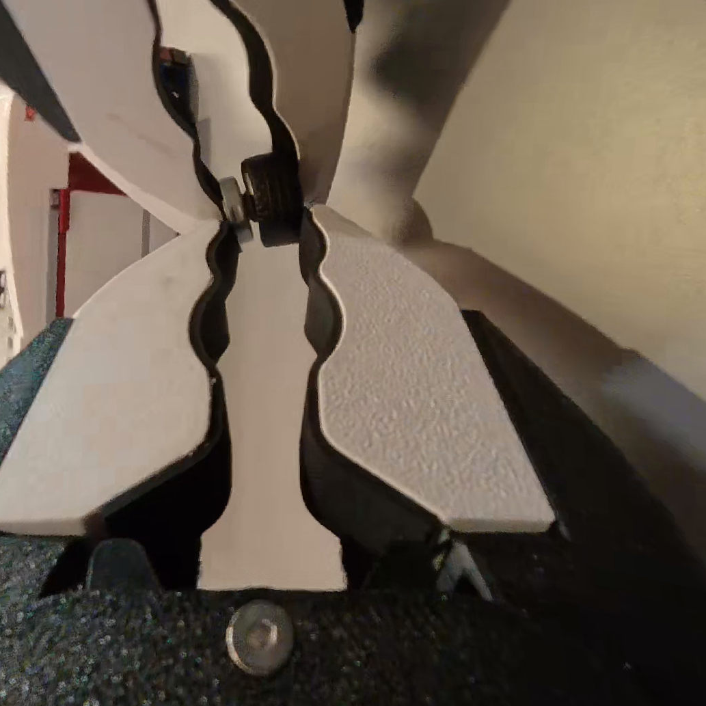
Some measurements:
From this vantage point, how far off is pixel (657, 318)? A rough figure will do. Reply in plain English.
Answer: The camera sees pixel (657, 318) at a depth of 0.12 m.
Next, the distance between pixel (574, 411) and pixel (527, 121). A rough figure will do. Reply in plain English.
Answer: distance from pixel (574, 411) to pixel (527, 121) is roughly 0.08 m
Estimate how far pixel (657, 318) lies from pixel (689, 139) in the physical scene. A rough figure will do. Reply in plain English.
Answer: Measured point to point, pixel (689, 139) and pixel (657, 318) are 0.04 m apart.
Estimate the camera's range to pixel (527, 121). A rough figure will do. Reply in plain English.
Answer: Measured from the camera, pixel (527, 121) is 0.14 m away.
